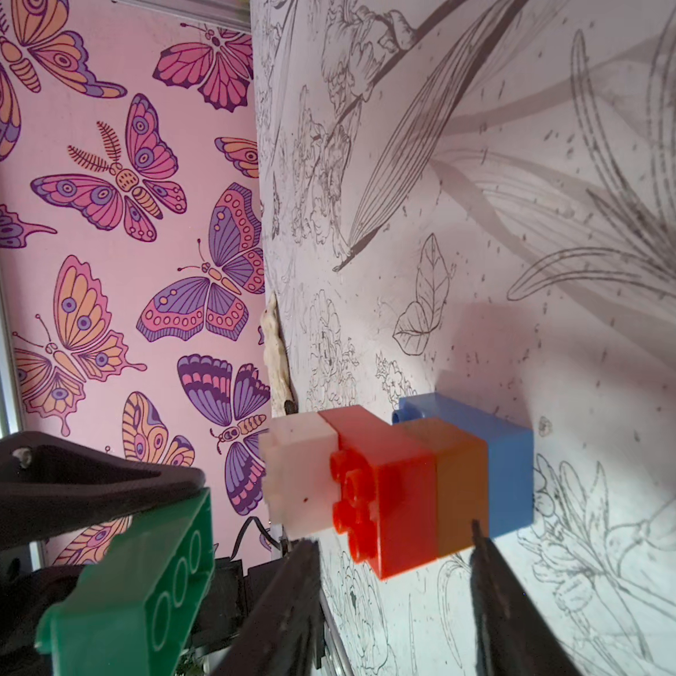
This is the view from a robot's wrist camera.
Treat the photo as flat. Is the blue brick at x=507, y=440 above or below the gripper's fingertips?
In the photo, the blue brick at x=507, y=440 is above the gripper's fingertips.
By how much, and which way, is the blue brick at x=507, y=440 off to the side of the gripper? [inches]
My estimate is 1.4 in right.
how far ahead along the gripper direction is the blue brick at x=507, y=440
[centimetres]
Roughly 3.8 cm.
